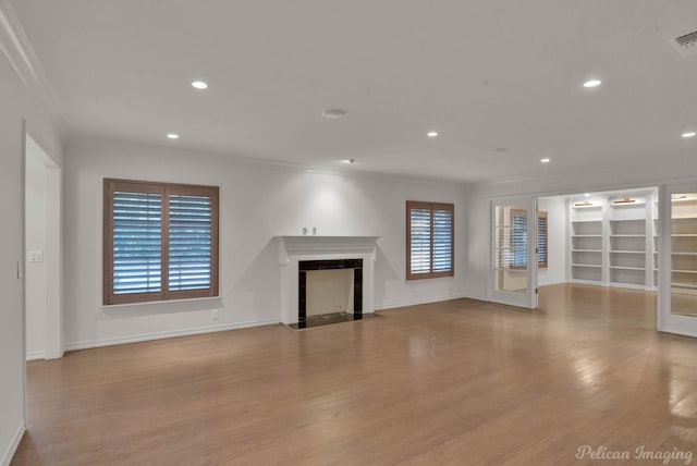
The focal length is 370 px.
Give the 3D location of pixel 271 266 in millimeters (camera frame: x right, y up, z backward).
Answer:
(-1192, -516, -5734)

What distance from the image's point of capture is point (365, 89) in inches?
116

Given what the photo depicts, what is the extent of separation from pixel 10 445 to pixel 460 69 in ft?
12.3

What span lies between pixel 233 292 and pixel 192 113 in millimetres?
2755

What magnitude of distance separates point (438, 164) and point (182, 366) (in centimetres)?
458

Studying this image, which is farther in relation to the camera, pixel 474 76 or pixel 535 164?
pixel 535 164

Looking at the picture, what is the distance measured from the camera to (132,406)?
9.84 ft

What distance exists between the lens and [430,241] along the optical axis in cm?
764

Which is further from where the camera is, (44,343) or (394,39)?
(44,343)

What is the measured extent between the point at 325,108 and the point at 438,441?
9.25ft

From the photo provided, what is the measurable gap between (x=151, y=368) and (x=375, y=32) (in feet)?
12.4

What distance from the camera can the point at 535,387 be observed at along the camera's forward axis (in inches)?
132

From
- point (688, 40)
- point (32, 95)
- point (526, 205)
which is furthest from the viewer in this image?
point (526, 205)

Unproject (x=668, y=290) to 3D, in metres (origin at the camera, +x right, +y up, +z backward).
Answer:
(4.60, -0.82, -5.31)

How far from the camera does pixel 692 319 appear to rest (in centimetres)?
511

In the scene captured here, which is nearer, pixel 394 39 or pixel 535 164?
pixel 394 39

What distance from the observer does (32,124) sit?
2.79m

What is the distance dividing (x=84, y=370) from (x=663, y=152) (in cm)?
762

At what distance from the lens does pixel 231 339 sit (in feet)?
16.1

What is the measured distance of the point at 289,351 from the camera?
442cm

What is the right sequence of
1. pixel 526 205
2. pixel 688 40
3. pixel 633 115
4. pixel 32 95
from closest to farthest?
1. pixel 688 40
2. pixel 32 95
3. pixel 633 115
4. pixel 526 205

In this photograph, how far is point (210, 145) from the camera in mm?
4766

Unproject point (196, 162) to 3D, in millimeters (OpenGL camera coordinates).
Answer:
(-2116, 978, -5145)
